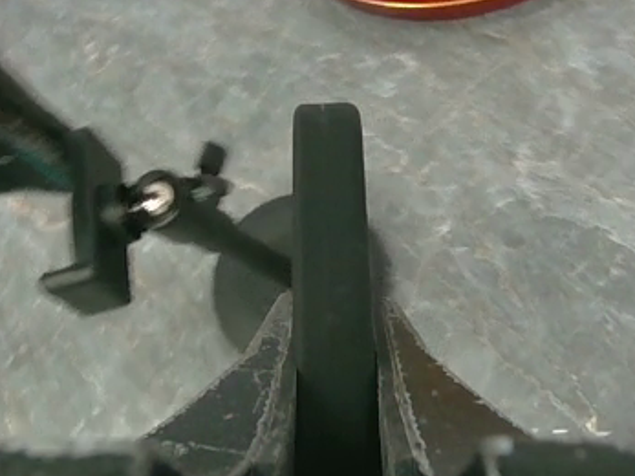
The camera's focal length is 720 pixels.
Measure the straight-line distance from the point at (467, 2) to the point at (604, 46). (in cm) Answer in a sentence.
Answer:
The segment joining the point at (467, 2) and the point at (604, 46) has a length of 9.7cm.
Judging from the image, how far is the point at (132, 32) from the point at (28, 39)? (in cm) Answer in a sentence.
Answer:
The distance separating the point at (132, 32) and the point at (28, 39) is roughly 10.3cm.
What is the distance between the camera and the point at (542, 211)? (in cm) Answer in a sentence.
Answer:
Seen from the camera, the point at (542, 211) lies at a depth of 43.7cm.
What distance is the point at (315, 237) from the camera at? (in cm) Answer in a sentence.
Answer:
The image puts the point at (315, 237) at a depth of 11.3cm.
